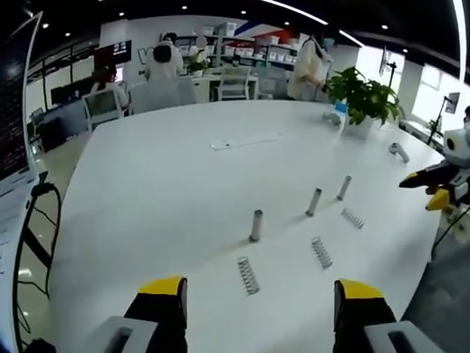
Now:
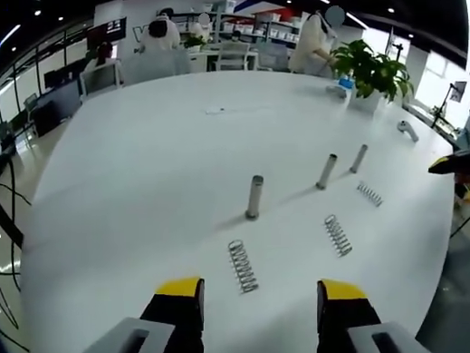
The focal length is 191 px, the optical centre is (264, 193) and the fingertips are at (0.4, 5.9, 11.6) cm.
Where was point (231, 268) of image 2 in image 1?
[239, 277]
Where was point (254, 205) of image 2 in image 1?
[256, 231]
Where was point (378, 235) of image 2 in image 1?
[356, 252]
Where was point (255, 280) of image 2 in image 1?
[259, 285]
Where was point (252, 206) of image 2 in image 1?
[254, 232]
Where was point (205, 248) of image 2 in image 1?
[211, 267]
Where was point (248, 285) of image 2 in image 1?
[252, 288]
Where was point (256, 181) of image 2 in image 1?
[257, 214]
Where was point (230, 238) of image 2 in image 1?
[238, 255]
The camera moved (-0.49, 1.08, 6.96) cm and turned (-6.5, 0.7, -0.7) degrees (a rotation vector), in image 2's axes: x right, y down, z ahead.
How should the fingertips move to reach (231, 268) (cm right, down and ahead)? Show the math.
Match in image 1: (239, 277)
Lens distortion: too large to triangulate
Depth by eye: about 17.9 cm
Right of the camera: about -3.3 cm
Down from the camera: about 7.4 cm
From the fingertips = (right, down, depth) - fingertips = (-3.3, 7.4, 17.9) - (0.4, 5.9, 11.6) = (-3.7, 1.5, 6.3) cm
Between the fingers? no
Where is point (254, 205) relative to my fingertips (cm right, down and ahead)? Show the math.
Match in image 1: (256, 231)
Lens distortion: small
Corrected for the turn = (256, 231) rotated by (6.5, -0.7, 0.7) degrees = (253, 209)
Shift in y = 209 - 205 = 4 px, too small to triangulate
Depth by eye: about 20.9 cm
Right of the camera = (x - centre x) * depth / focal length = (254 - 264) * 20.9 / 191 = -1.1 cm
Down from the camera = (y - centre y) * depth / focal length = (205 - 193) * 20.9 / 191 = 1.3 cm
From the fingertips = (right, down, depth) - fingertips = (-1.1, 1.3, 20.9) - (0.4, 5.9, 11.6) = (-1.5, -4.6, 9.3) cm
Between the fingers? no
